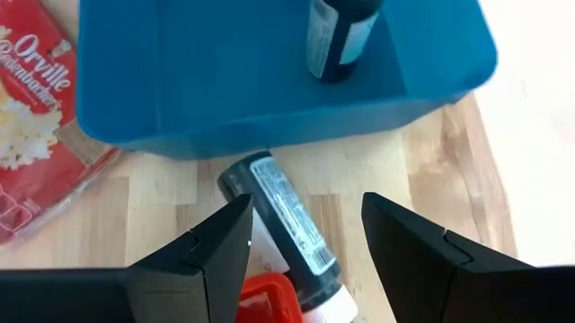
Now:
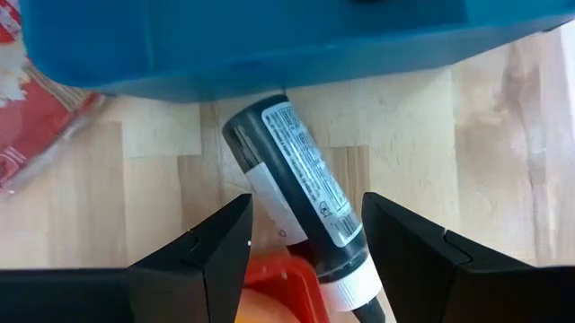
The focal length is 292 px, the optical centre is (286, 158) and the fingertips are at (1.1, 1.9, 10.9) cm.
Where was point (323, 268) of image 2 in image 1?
[303, 296]
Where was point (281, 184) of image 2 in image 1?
[266, 221]
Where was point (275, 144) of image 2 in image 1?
[261, 189]
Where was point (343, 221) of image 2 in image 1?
[319, 253]
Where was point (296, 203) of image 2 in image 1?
[279, 237]
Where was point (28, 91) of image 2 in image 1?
[54, 151]
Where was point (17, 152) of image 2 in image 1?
[34, 204]
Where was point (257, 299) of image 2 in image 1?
out of view
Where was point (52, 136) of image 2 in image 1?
[68, 189]
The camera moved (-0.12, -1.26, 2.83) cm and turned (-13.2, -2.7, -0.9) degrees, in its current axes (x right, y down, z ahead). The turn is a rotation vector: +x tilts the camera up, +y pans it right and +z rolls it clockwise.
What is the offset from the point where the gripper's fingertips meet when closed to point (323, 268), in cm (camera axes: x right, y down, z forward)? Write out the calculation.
In image 1: (303, 296)
Lens distortion: small
With the camera's turn undone = (303, 296) rotated by (13.2, 2.7, 0.9) degrees = (314, 221)
Disparity in y = 221 - 268 = -47 px
Pixels from centre = 221 - 158 = 63 px
Depth = (focal length × move down - pixels from centre × move ahead) / disparity = (292 × (-1.26) - 63 × 2.83) / (-47) = (-367.92 - 178.29) / (-47) = -546.21 / (-47) = 11.6 cm
Right of the camera = (x - centre x) × depth / focal length = (323 - 286) × 11.6 / 292 = 1.5 cm
Down from the camera = (y - centre y) × depth / focal length = (268 - 158) × 11.6 / 292 = 4.4 cm
Offset = (right, down, depth) - fingertips = (1.5, 4.4, 11.6) - (1.1, 1.9, 10.9) = (0.4, 2.5, 0.7) cm
Between the fingers? no
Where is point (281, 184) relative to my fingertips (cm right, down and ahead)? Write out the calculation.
In image 1: (266, 221)
Lens distortion: small
With the camera's turn undone = (266, 221) rotated by (13.2, 2.7, 0.9) degrees = (280, 153)
Disparity in y = 153 - 184 = -31 px
Pixels from centre = 153 - 158 = -5 px
Depth = (focal length × move down - pixels from centre × move ahead) / disparity = (292 × (-1.26) - (-5) × 2.83) / (-31) = (-367.92 - (-14.15)) / (-31) = -353.77 / (-31) = 11.4 cm
Right of the camera = (x - centre x) × depth / focal length = (281 - 286) × 11.4 / 292 = -0.2 cm
Down from the camera = (y - centre y) × depth / focal length = (184 - 158) × 11.4 / 292 = 1.0 cm
Offset = (right, down, depth) - fingertips = (-0.2, 1.0, 11.4) - (1.1, 1.9, 10.9) = (-1.3, -0.9, 0.5) cm
Between the fingers? maybe
